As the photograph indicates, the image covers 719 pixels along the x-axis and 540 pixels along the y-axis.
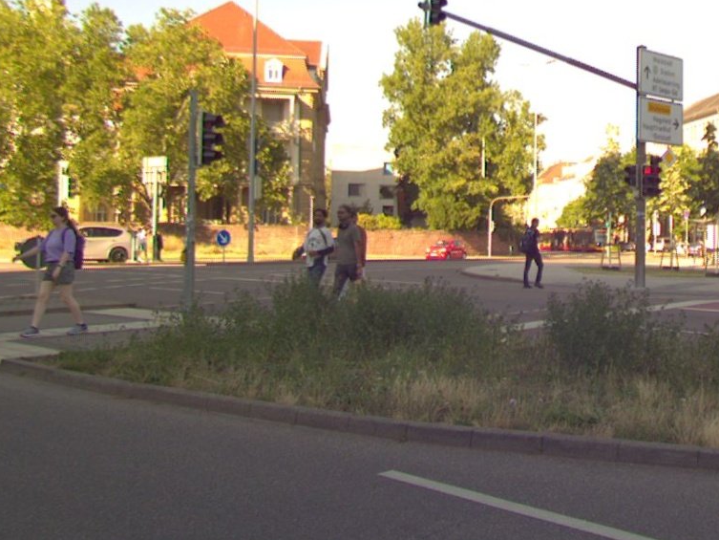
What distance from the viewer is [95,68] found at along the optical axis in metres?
75.5

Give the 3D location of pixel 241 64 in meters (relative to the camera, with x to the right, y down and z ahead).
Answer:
(-9.15, -16.13, 79.24)

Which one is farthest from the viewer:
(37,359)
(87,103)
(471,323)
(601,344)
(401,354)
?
(87,103)

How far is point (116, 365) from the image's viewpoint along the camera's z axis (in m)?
10.1

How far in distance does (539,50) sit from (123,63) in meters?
64.8

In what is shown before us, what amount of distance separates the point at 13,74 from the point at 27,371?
69477mm

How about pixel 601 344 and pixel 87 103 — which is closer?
pixel 601 344

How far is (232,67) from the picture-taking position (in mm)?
79164

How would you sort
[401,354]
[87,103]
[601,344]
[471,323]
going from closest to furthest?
[601,344] < [401,354] < [471,323] < [87,103]

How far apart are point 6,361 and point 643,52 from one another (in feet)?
56.1

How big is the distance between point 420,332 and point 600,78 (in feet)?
47.0

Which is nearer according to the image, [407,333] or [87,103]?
[407,333]

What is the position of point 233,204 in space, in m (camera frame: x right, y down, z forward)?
(-9.60, -5.23, 79.75)

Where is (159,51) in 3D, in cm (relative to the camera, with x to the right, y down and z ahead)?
(-1480, -1645, 7692)

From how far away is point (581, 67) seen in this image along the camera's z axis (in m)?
21.9

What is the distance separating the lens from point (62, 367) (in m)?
9.80

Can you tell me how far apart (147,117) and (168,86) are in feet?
13.2

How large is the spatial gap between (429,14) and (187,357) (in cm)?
1098

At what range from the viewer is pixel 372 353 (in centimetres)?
1063

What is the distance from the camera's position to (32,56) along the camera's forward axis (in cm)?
7480

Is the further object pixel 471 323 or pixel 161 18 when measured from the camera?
pixel 161 18

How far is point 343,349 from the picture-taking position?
11.0 meters

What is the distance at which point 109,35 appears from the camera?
78.1m
